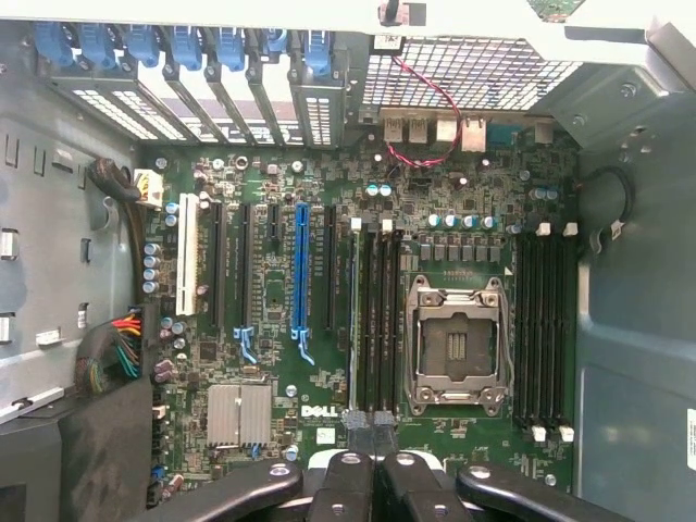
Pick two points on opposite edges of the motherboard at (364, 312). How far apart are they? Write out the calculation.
Real span ≈ 31.0 cm
Edges: (161, 314), (573, 310)
Span in the image = √((573 - 161)² + (314 - 310)²) = 412 px
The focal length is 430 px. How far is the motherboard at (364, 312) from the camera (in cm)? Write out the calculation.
Depth = focal length · real span / span in the image = 430 · 31.0 / 412 = 32.4 cm
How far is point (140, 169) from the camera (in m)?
0.319
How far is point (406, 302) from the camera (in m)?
0.320
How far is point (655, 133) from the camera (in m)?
0.240
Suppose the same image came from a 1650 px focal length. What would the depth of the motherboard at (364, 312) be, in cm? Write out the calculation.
Depth = focal length · real span / span in the image = 1650 · 31.0 / 412 = 124.2 cm
